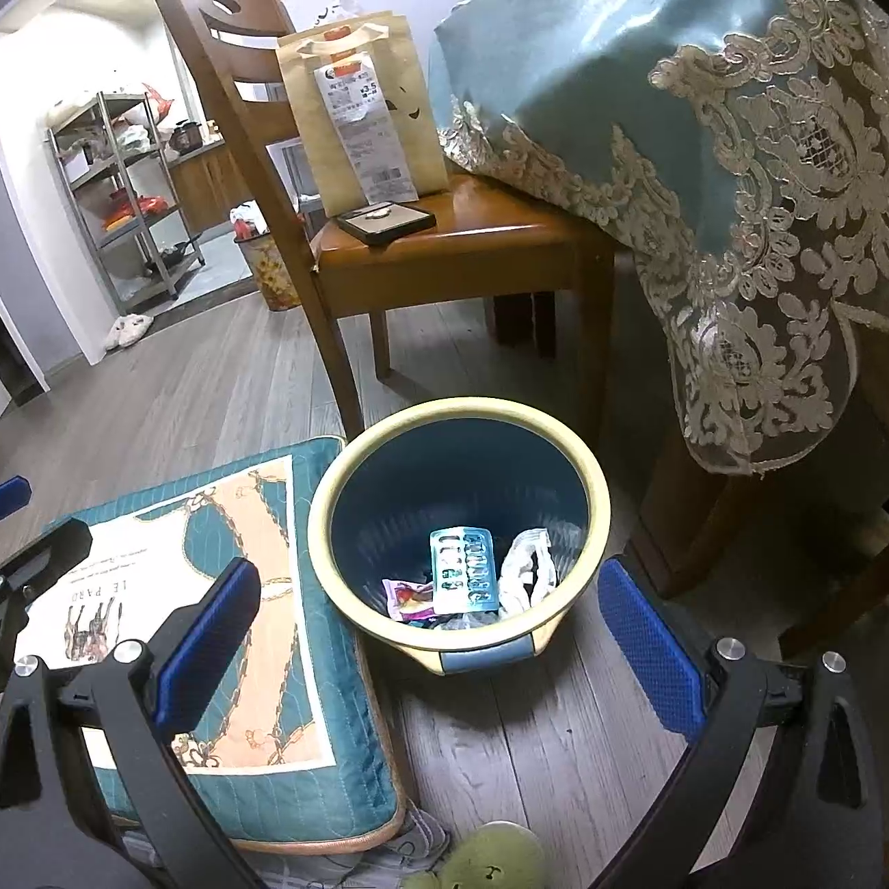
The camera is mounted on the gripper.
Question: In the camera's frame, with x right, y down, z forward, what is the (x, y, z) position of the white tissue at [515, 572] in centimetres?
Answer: (10.3, 14.9, 48.1)

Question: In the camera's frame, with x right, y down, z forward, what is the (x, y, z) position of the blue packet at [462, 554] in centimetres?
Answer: (3.6, 11.6, 45.1)

